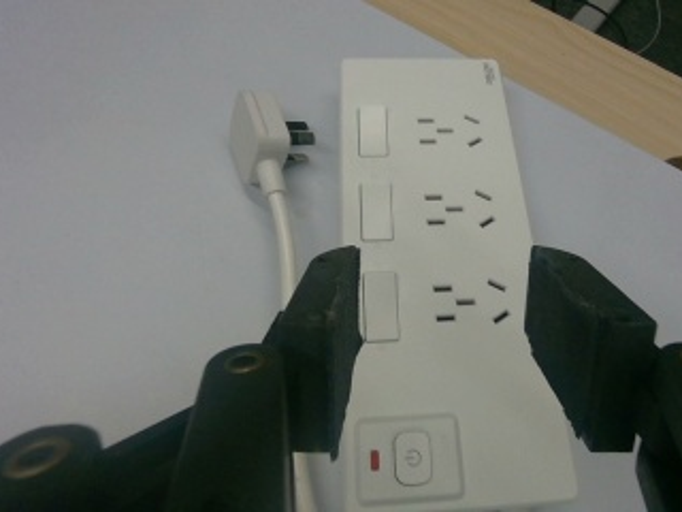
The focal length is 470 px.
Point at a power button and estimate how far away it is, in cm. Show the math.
Position in the image: (410, 442)
Opposite edges: (413, 432), (413, 485)
Size in pixels = 485 − 432 = 53 px
Real size ≈ 1.8 cm
Distance = focal length × real size / size in pixels = 470 × 1.8 / 53 = 16.0 cm
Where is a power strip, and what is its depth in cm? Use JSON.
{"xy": [455, 444], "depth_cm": 16.8}
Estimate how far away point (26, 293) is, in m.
0.204
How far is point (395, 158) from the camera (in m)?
0.219
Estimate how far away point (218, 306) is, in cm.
20.8
